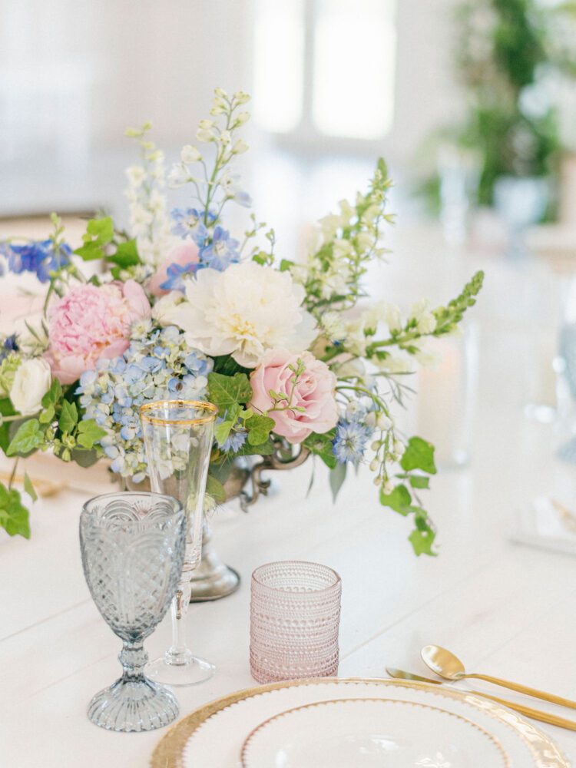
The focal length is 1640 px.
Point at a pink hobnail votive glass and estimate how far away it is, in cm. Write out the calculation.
Position in the image: (293, 621)
Edges: (289, 678), (299, 561)
Size in the image = sqrt((299 - 289)^2 + (678 - 561)^2) = 117 px
True size ≈ 9.1 cm
Depth = focal length * true size / size in the image = 1640 * 9.1 / 117 = 127.6 cm
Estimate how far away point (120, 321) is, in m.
1.36
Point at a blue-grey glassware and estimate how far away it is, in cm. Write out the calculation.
Position in the image: (133, 596)
Edges: (133, 494), (133, 729)
Size in the image = 729 - 494 = 235 px
True size ≈ 16.8 cm
Depth = focal length * true size / size in the image = 1640 * 16.8 / 235 = 117.2 cm
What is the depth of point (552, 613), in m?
1.46
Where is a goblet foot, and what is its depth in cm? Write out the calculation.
Position in the image: (133, 706)
Edges: (88, 709), (177, 703)
Size in the image = sqrt((177 - 88)^2 + (709 - 703)^2) = 89 px
True size ≈ 6.7 cm
Depth = focal length * true size / size in the image = 1640 * 6.7 / 89 = 123.5 cm
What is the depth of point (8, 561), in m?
1.54
